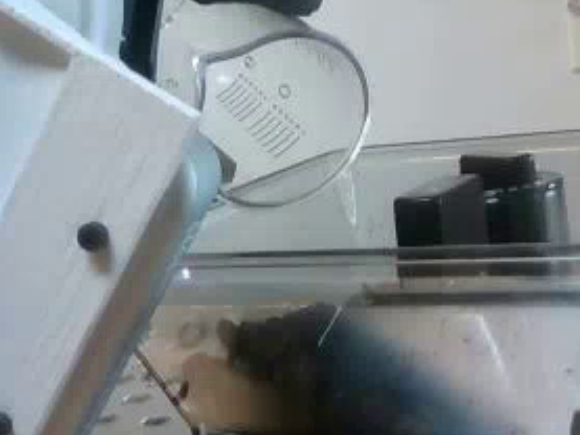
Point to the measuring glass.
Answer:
[285,107]

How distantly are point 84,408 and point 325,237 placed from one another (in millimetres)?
141

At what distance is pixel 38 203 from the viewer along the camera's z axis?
0.235 metres

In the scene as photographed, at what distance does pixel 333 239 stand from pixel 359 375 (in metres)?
0.101

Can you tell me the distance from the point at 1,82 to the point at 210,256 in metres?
0.061

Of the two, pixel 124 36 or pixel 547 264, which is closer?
pixel 547 264

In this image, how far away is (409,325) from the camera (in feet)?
0.884

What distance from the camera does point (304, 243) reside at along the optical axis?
1.191 ft

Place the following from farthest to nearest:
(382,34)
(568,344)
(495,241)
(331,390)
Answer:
(382,34) → (495,241) → (331,390) → (568,344)

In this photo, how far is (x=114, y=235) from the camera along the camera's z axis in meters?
0.233

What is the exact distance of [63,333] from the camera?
23.7cm

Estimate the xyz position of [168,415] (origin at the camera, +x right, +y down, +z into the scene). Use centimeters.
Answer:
(-3.5, 5.7, 36.8)

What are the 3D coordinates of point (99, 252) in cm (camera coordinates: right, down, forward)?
(-3.5, 0.6, 23.4)

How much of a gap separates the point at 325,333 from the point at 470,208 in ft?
0.194

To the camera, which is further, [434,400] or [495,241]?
[495,241]

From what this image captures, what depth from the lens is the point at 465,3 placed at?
110.1cm

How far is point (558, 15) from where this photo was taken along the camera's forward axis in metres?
1.076

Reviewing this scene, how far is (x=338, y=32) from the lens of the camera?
1.146 meters
